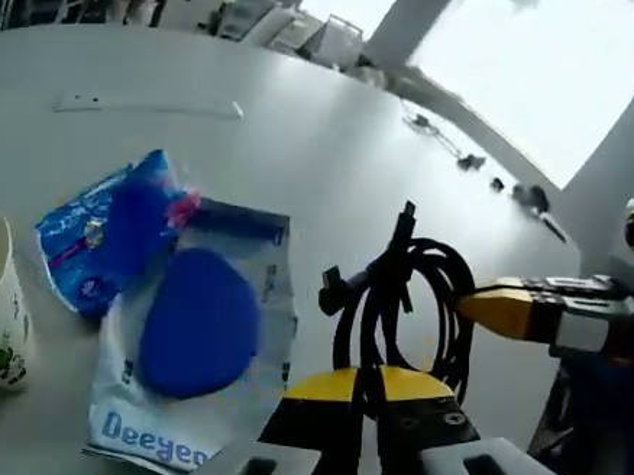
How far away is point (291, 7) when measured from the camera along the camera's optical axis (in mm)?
2684

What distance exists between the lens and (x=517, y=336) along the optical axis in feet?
0.46

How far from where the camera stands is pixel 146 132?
12.26 inches

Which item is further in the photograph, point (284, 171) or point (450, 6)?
point (450, 6)

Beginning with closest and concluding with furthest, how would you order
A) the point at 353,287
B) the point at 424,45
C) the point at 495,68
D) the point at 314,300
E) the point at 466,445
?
the point at 466,445 < the point at 353,287 < the point at 314,300 < the point at 495,68 < the point at 424,45

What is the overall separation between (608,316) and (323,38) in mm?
2234

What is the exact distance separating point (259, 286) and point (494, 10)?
109.37 inches

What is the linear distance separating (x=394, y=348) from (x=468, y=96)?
245.5 centimetres

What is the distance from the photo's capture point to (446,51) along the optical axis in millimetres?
2059

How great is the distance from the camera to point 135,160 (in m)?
0.27

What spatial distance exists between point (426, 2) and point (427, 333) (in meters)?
3.02

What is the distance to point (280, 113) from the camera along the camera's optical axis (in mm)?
516

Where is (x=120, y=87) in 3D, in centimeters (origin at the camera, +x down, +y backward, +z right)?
(-22.3, -35.8, -30.9)

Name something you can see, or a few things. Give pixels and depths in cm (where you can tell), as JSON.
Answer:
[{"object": "blue wipes packet", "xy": [106, 228], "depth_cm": 18.2}, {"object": "white worktop", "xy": [301, 157], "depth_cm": 42.4}, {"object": "coiled black cable", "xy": [400, 301]}]

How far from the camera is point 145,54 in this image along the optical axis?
488mm

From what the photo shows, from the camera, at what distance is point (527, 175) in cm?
167.1

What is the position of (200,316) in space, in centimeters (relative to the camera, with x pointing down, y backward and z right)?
(5.0, -18.5, -7.7)

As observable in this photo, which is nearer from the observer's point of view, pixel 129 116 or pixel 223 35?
pixel 129 116
